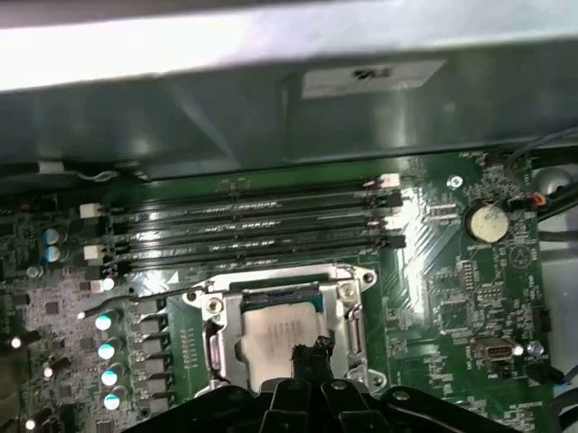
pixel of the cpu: (271, 335)
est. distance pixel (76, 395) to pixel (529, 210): 260 millimetres
